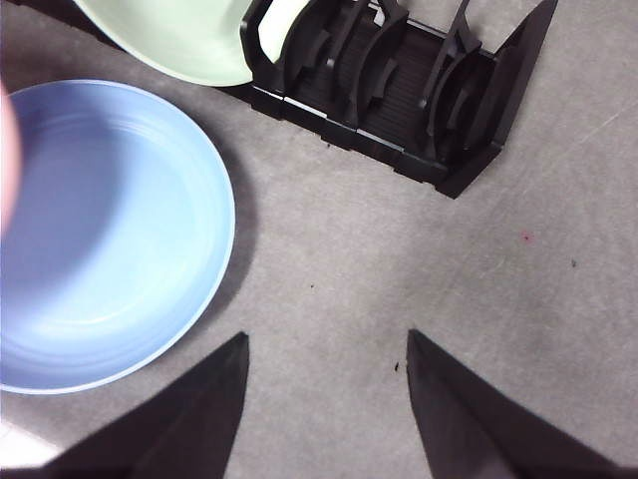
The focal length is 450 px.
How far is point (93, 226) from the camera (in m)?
0.297
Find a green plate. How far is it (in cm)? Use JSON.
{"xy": [170, 34], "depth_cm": 29.0}
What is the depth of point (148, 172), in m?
0.309
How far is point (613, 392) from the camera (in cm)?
29.9
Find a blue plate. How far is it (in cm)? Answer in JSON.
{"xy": [101, 230], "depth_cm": 29.6}
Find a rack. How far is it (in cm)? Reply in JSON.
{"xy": [399, 100], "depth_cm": 33.6}
